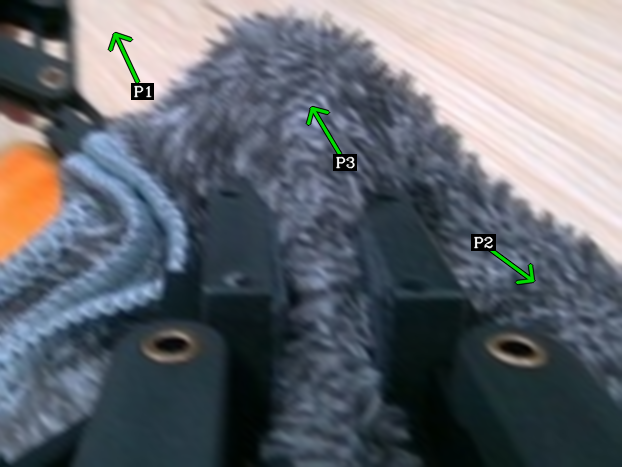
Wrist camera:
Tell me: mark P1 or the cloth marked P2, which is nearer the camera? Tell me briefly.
The cloth marked P2.

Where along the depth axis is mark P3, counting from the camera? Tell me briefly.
The depth is 0.099 m.

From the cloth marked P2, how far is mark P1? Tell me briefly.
roughly 0.342 m

